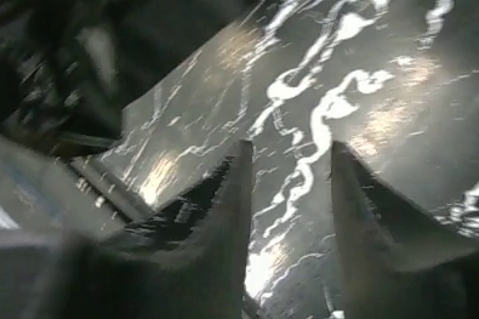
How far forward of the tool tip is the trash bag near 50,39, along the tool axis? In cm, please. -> About 8.4 cm
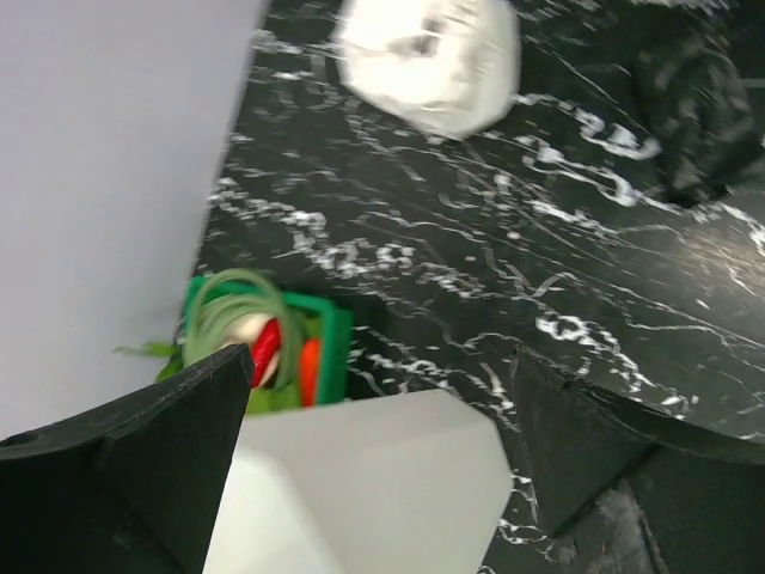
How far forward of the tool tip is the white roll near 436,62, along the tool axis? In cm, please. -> About 31.6 cm
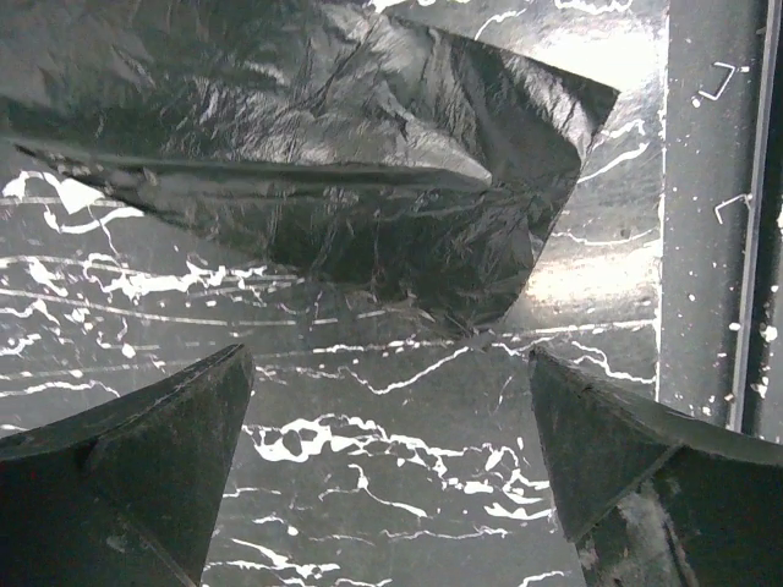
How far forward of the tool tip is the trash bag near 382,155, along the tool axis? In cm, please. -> About 9.1 cm
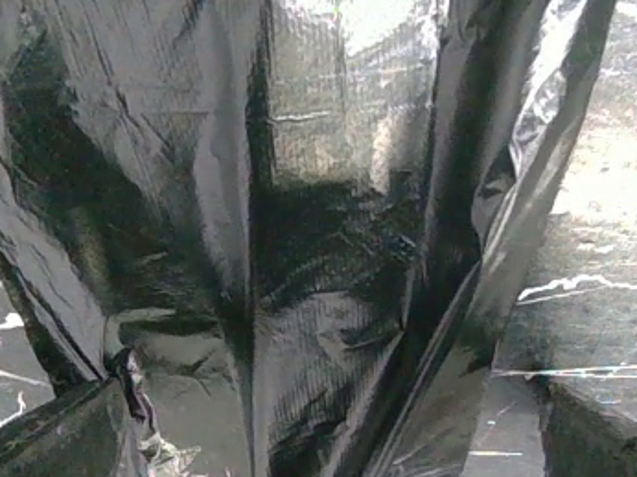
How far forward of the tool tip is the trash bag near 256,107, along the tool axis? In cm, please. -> About 1.9 cm
